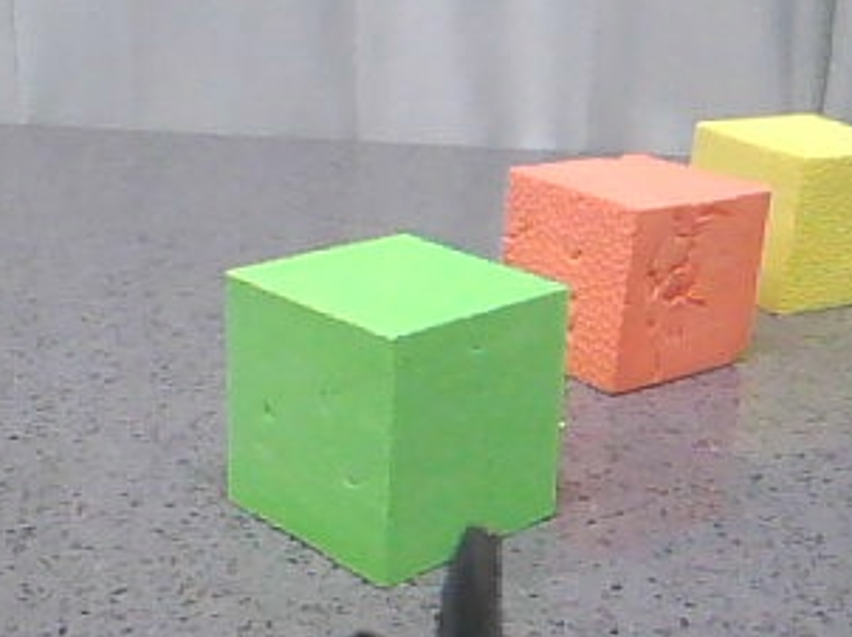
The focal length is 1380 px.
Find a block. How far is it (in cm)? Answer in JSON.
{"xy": [396, 359], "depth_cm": 29.9}
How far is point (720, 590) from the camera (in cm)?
32.6
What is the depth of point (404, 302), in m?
0.32
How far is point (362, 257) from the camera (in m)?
0.35
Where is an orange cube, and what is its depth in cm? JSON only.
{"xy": [653, 243], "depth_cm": 42.3}
